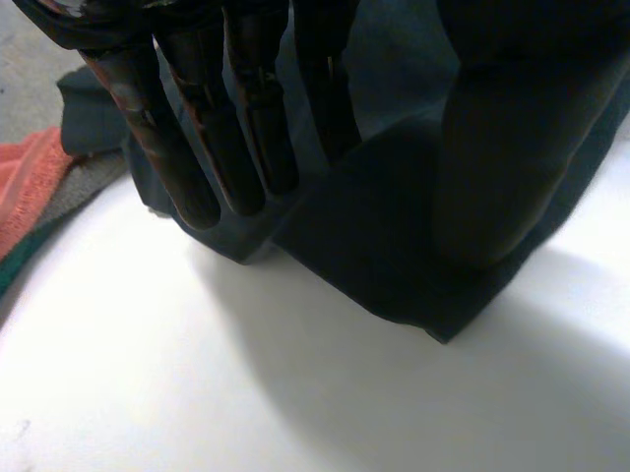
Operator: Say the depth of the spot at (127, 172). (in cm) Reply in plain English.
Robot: The z-distance from the camera to the spot at (127, 172) is 31.6 centimetres.
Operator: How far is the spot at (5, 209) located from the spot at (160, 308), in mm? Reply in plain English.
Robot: The spot at (5, 209) and the spot at (160, 308) are 170 millimetres apart.
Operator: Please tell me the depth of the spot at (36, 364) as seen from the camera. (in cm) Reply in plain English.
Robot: The range from the camera to the spot at (36, 364) is 17.8 centimetres.
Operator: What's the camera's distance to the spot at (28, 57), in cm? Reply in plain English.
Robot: The distance between the lens and the spot at (28, 57) is 54.4 centimetres.
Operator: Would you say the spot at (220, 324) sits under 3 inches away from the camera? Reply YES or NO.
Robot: NO
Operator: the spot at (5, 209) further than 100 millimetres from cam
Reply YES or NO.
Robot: YES
